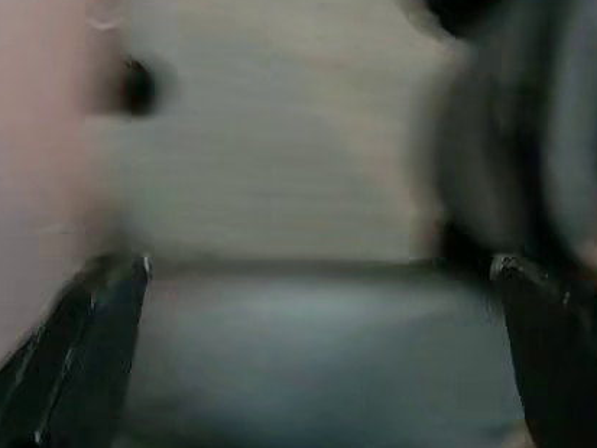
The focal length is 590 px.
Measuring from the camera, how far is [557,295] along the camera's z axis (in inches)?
3.60

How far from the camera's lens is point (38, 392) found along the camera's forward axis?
71 mm

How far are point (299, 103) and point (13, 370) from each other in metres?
0.785

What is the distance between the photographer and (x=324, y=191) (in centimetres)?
84.1

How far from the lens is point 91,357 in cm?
8.1

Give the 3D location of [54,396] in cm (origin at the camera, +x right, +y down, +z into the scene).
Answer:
(-3.0, 2.1, 7.1)

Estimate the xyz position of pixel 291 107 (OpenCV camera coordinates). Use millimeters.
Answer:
(-12, -167, 834)

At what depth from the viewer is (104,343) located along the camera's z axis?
3.41 inches

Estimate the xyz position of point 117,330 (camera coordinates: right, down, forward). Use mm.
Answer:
(-29, 17, 94)

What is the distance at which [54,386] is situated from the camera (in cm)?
7.2

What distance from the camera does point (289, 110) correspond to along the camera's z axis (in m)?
0.834

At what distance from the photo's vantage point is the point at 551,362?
0.091 meters

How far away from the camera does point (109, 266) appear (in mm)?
98
